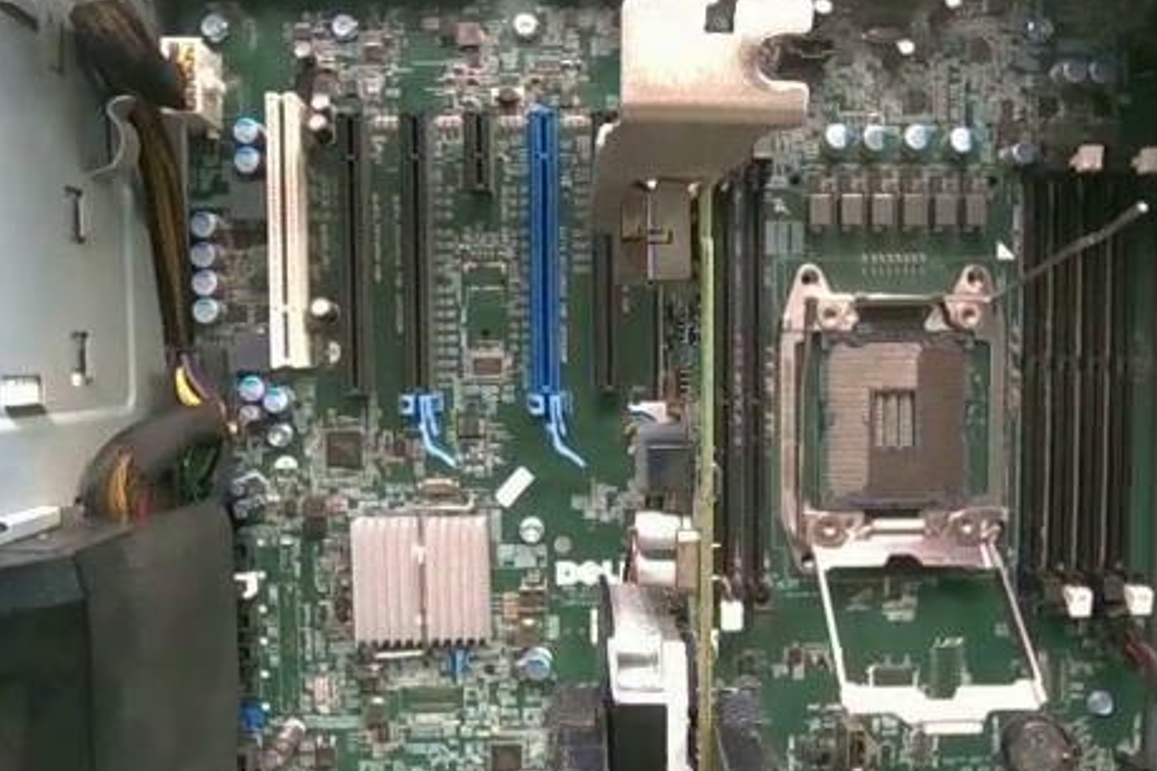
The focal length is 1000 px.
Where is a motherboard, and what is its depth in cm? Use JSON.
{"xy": [467, 391], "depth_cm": 32.6}
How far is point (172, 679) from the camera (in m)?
0.257
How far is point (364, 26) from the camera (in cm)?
32.0
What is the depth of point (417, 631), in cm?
32.4
